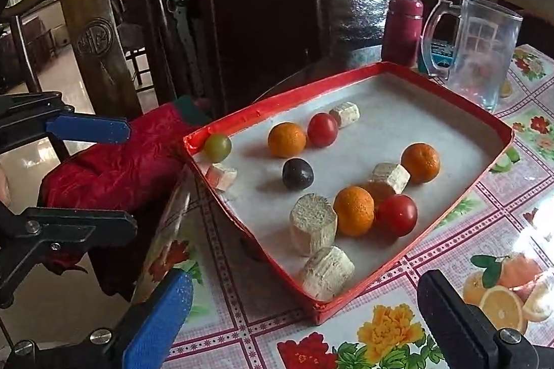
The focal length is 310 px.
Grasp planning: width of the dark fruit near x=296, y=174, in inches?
1.0 in
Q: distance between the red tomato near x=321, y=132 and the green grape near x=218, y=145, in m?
0.097 m
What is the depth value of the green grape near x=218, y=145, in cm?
27.7 cm
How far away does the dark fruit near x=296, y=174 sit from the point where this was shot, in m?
0.253 m
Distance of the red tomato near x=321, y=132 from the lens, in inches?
11.3 in
